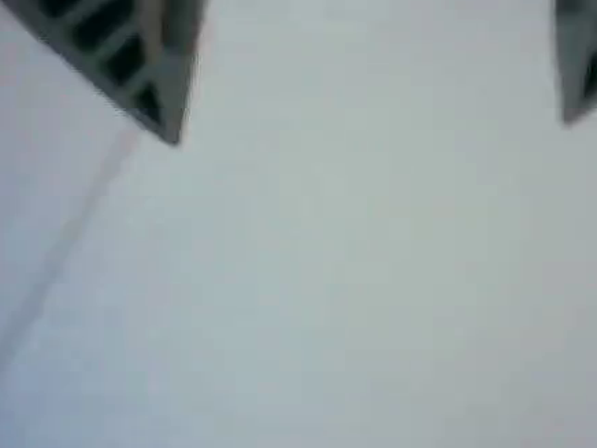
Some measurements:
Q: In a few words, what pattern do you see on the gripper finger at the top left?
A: grey ribs with dark gaps
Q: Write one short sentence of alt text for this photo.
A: A blurry view of a plain pale surface, with the tips of two grey gripper fingers at the top corners.
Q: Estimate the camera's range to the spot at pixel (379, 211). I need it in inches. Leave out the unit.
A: 8.5
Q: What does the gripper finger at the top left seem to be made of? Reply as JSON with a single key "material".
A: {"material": "plastic or rubber"}
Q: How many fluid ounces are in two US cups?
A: Two US cups hold 16 US fluid ounces.
